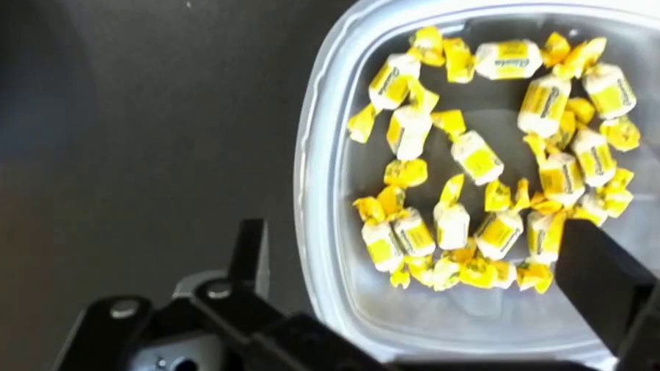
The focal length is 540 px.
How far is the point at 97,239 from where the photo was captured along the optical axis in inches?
10.75

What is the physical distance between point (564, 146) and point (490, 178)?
0.121 feet

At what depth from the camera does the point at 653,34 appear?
0.730 feet

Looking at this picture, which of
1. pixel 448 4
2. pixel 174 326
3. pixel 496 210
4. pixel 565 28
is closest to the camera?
pixel 174 326

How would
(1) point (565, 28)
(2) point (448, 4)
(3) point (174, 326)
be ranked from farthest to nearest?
(1) point (565, 28), (2) point (448, 4), (3) point (174, 326)

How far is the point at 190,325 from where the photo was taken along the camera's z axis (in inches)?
4.28

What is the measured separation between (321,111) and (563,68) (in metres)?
0.11

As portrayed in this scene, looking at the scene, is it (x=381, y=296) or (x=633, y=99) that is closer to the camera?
(x=633, y=99)

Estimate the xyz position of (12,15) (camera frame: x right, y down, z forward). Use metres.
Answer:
(-0.139, -0.074, 0.232)

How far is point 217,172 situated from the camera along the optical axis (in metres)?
0.26

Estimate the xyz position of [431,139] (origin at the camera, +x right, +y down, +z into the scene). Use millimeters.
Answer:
(47, -21, 251)

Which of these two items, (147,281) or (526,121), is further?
(147,281)

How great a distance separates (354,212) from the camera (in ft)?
0.87

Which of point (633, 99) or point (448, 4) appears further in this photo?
point (633, 99)

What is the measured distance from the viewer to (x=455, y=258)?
270mm

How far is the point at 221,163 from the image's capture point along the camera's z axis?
25.9cm

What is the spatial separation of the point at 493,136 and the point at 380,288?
0.09 meters

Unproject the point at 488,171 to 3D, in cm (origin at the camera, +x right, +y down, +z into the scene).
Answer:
(7.2, -0.6, 24.6)

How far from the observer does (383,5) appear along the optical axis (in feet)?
0.61

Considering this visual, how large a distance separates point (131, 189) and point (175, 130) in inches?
1.53

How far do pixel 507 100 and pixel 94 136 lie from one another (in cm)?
19.3

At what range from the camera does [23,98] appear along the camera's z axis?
0.806 feet

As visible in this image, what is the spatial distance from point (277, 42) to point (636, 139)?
0.549 feet
